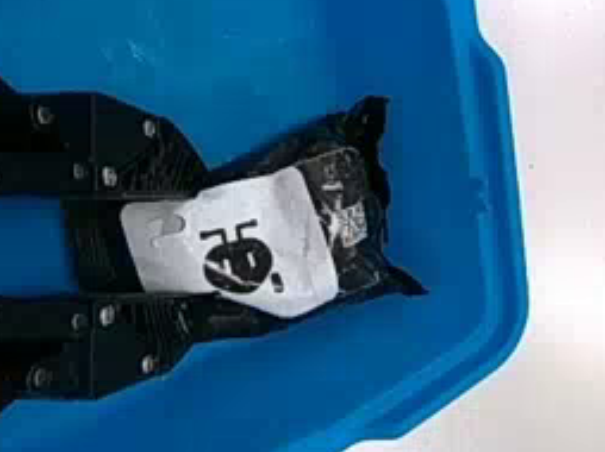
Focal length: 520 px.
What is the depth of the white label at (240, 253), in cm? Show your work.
Actual size ≈ 6.4 cm
Endpoints: (139, 277), (322, 235)
Apparent size = √((322 − 139)² + (277 − 235)²) = 188 px
Distance from the camera = focal length × actual size / apparent size = 520 × 6.4 / 188 = 17.7 cm
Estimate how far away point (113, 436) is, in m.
0.19
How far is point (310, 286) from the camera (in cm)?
19.1
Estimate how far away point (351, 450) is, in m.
0.28
